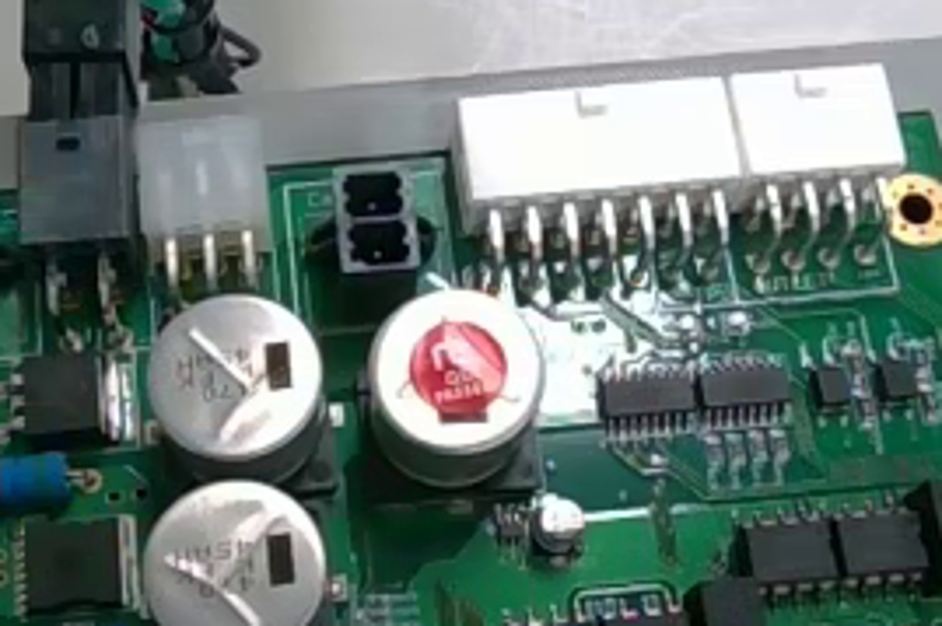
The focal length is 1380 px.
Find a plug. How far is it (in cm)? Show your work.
Pixel: (71, 180)
Edges: (19, 185), (135, 177)
Size in the image = sqrt((135 - 19)^2 + (185 - 177)^2) = 116 px
Actual size ≈ 1.2 cm
Depth = focal length * actual size / size in the image = 1380 * 1.2 / 116 = 14.3 cm
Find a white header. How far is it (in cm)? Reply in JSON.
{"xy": [208, 180], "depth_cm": 15.2}
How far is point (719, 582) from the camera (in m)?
0.142
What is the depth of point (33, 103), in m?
0.152
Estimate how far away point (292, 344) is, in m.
0.139
